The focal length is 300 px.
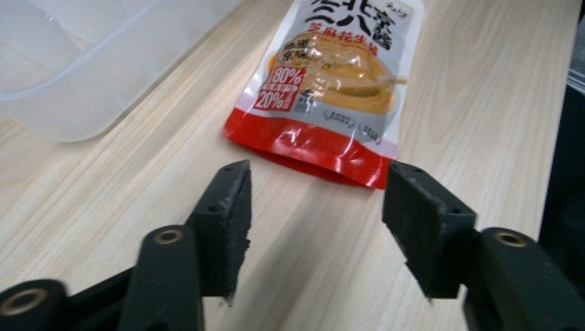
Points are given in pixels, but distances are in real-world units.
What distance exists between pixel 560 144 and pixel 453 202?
0.860 ft

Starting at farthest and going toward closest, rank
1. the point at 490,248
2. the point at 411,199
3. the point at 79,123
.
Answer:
the point at 79,123 → the point at 411,199 → the point at 490,248

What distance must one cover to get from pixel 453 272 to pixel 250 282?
0.293ft

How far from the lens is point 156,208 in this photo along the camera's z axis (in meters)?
0.146

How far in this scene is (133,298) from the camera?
1.98 inches

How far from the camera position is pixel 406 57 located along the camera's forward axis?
7.45 inches

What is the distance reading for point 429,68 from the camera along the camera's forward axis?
199mm

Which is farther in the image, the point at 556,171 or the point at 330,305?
the point at 556,171

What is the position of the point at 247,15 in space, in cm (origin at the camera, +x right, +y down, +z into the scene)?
(-3.0, -10.4, 20.7)

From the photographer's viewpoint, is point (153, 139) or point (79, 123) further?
point (153, 139)

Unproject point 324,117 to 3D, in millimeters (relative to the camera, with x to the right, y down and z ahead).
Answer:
(17, -24, 150)

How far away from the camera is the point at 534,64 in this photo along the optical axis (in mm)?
208

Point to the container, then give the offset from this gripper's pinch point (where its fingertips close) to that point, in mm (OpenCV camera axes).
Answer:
[84, 62], offset (-92, -47, 5)

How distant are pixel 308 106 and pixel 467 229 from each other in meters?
0.100

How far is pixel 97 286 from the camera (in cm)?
6.2

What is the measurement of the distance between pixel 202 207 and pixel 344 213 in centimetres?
9.4

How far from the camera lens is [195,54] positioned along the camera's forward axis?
0.188m

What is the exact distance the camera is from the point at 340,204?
0.154 metres
